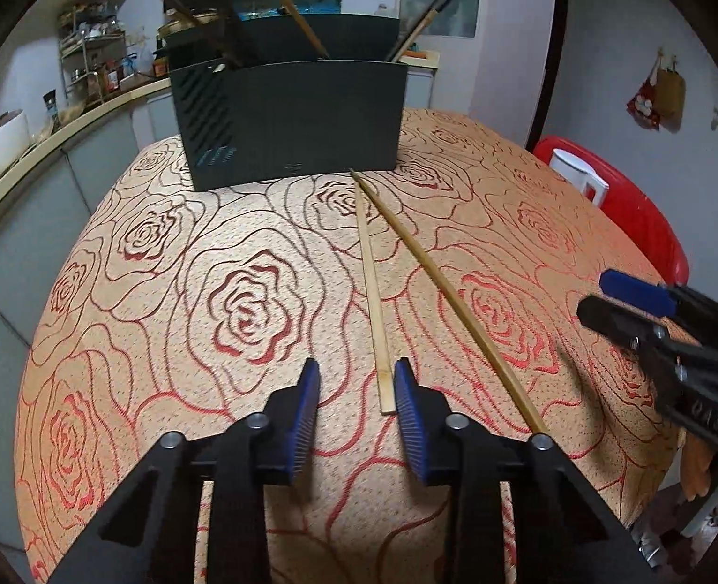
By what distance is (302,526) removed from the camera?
0.08 metres

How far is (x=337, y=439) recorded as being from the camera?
0.361 ft

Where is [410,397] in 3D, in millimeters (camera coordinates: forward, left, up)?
(96, -18, -37)

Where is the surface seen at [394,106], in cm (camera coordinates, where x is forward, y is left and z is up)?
(22.5, -3.3, 17.0)

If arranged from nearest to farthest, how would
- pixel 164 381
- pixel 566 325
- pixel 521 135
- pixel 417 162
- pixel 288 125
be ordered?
pixel 164 381 → pixel 566 325 → pixel 288 125 → pixel 417 162 → pixel 521 135

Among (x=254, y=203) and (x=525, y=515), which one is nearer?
(x=525, y=515)

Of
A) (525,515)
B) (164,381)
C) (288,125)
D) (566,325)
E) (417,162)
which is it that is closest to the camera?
(525,515)

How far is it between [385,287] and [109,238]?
0.26 m

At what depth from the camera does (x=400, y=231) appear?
8.00 inches

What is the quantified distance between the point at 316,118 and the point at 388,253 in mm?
142

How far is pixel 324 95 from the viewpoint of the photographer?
0.670 ft

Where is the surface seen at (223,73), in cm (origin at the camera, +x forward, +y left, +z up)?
(16.4, 10.8, 17.7)

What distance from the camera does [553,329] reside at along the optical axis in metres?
0.15

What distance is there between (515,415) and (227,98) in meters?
0.30

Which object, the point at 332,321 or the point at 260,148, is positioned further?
the point at 260,148

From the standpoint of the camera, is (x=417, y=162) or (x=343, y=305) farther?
(x=417, y=162)

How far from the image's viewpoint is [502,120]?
81.7 centimetres

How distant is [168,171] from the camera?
0.28 metres

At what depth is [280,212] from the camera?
21.6 centimetres

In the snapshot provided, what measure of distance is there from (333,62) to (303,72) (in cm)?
2.6

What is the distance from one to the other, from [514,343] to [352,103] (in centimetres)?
22.7

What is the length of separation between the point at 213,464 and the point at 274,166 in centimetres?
25.1

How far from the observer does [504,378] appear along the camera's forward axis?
130mm
